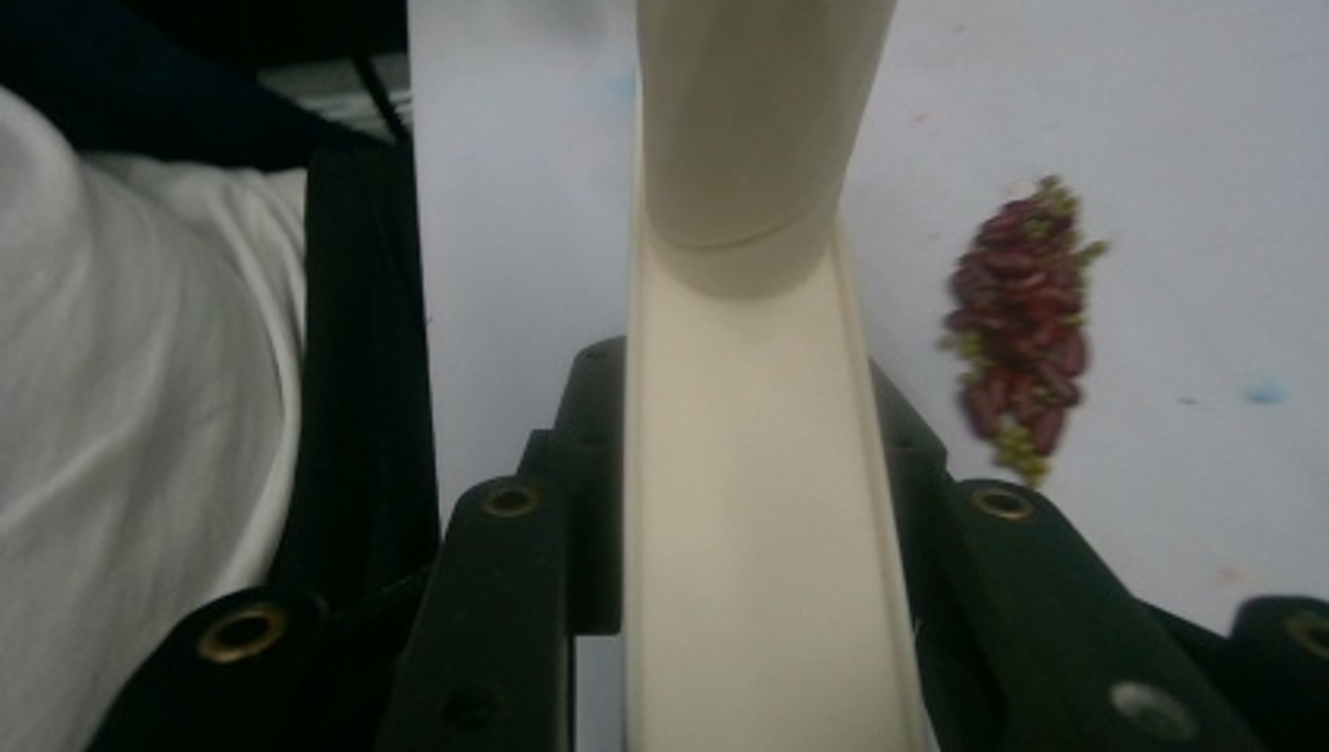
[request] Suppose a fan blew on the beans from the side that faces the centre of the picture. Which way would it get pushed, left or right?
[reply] Right.
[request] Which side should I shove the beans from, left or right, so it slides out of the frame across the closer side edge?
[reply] Left.
